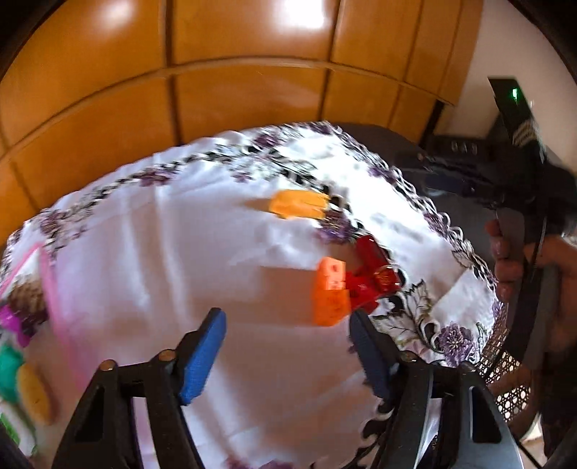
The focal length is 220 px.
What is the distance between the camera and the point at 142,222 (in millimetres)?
235

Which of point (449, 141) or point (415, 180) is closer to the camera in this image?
point (449, 141)

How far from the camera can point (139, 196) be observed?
0.860 feet

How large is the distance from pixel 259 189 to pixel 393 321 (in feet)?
0.773

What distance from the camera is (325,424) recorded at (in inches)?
5.23

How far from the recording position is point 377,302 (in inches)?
7.64

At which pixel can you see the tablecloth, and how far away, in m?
(162,253), 0.213 m

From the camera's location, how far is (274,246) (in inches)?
9.46

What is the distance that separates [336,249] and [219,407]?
19.7cm

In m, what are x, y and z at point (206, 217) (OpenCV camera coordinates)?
(-0.097, -0.042, 0.254)

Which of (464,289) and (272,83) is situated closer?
(464,289)

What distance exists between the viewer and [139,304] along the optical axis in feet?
0.571

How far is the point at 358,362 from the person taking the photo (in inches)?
6.64

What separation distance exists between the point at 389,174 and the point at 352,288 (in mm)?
282

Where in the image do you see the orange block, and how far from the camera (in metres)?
[330, 296], 0.176 metres

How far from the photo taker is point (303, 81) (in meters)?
0.430

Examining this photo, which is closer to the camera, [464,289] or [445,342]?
[445,342]

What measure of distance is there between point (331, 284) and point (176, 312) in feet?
0.461

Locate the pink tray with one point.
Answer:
[50, 289]

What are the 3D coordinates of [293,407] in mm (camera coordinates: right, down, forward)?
(5, 120, 141)
